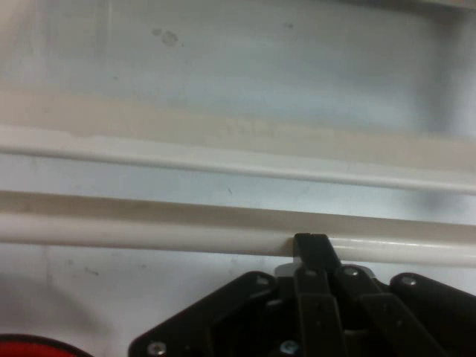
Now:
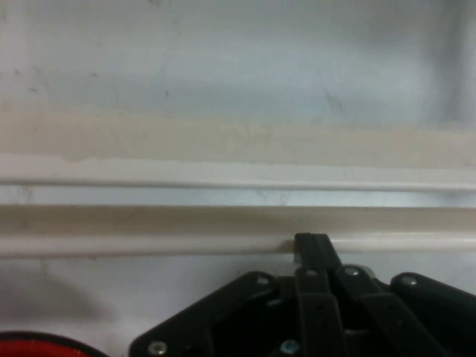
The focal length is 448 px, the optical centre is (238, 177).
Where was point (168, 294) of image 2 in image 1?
[163, 310]
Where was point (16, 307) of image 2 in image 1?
[18, 315]
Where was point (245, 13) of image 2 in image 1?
[249, 51]
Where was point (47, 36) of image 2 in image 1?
[65, 64]
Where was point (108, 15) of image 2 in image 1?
[122, 47]
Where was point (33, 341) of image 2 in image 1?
[34, 345]
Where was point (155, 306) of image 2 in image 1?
[149, 321]
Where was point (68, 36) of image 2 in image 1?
[85, 64]
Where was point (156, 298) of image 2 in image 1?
[151, 313]
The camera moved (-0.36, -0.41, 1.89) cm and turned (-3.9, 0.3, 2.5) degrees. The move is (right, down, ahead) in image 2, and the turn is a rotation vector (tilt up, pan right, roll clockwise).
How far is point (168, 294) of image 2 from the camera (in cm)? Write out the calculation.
In image 1: (163, 310)
Lens distortion: small
Without the rotation = (163, 310) rotated by (3.9, -0.3, -2.5) degrees = (167, 281)
Shift in y = 281 - 294 = -13 px
Pixels from centre = 281 - 177 = 104 px
Depth = (focal length · move down - pixels from centre · move ahead) / shift = (448 · (-0.41) - 104 · 1.89) / (-13) = (-183.68 - 196.56) / (-13) = -380.24 / (-13) = 29.2 cm
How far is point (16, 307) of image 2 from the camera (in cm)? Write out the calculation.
In image 1: (18, 315)
Lens distortion: small
Without the rotation = (18, 315) rotated by (3.9, -0.3, -2.5) degrees = (25, 292)
Shift in y = 292 - 307 = -15 px
Pixels from centre = 292 - 177 = 115 px
Depth = (focal length · move down - pixels from centre · move ahead) / shift = (448 · (-0.41) - 115 · 1.89) / (-15) = (-183.68 - 217.35) / (-15) = -401.03 / (-15) = 26.7 cm
